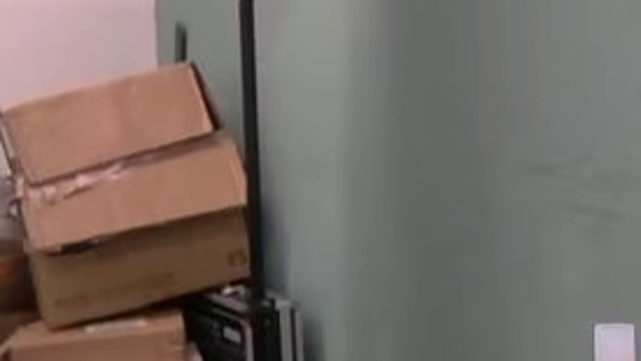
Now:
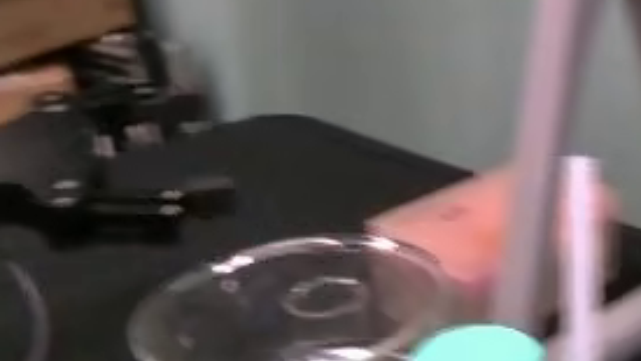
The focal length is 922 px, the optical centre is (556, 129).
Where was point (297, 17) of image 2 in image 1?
[405, 287]
